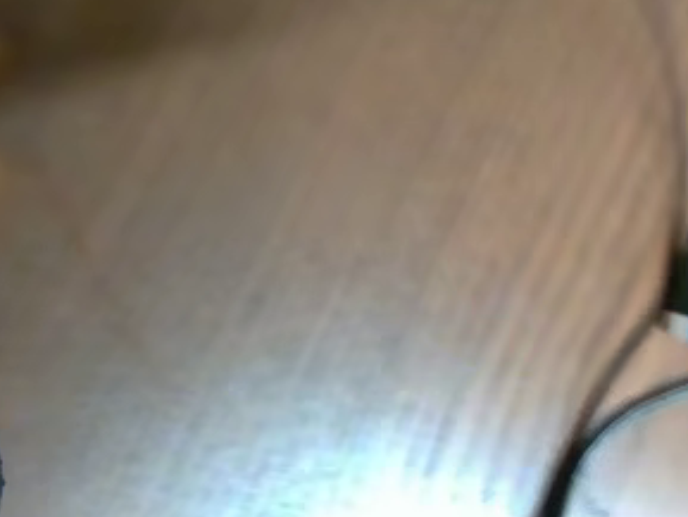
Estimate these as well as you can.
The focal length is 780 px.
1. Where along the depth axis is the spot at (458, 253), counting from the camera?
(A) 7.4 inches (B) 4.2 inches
A
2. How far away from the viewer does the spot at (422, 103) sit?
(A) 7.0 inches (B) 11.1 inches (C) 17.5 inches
A
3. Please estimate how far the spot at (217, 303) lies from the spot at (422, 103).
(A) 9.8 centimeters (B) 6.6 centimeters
B
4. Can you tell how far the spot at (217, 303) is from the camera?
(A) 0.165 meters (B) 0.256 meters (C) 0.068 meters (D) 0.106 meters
A
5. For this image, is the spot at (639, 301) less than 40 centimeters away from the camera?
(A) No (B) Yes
B
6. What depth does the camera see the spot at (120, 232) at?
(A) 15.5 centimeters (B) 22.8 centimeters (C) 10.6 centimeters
A
